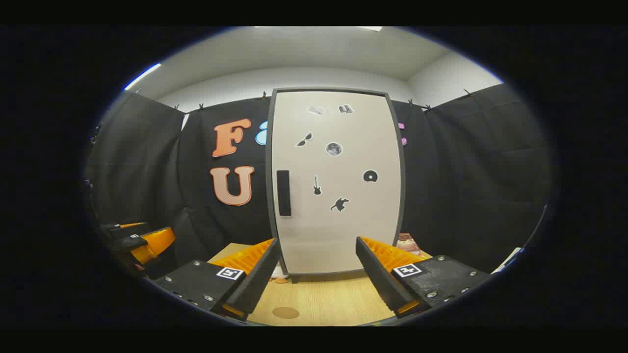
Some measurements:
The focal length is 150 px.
(1) Along the viewing direction, how far away is point 357,138? [inches] A rough figure will do. Number only.
Solution: 15
(2) Less than 30 inches from the camera: is that where point 351,91 is?
Solution: Yep.
(3) Say which is nearer to the lens: point 254,195 or point 376,244.
Solution: point 376,244
(4) Give me the range from the camera to point 199,248. [inches] A rough figure will do. Number only.
Solution: 31
(5) Guess how far point 385,150 is from the lens. [inches] A rough figure will do. Number only.
Solution: 15
(6) how far point 254,195 from point 376,244
[inches] A rough figure will do. Number only.
Solution: 34
(7) Depth reading at point 375,145? [inches] A rough figure will do. Number only.
Solution: 15
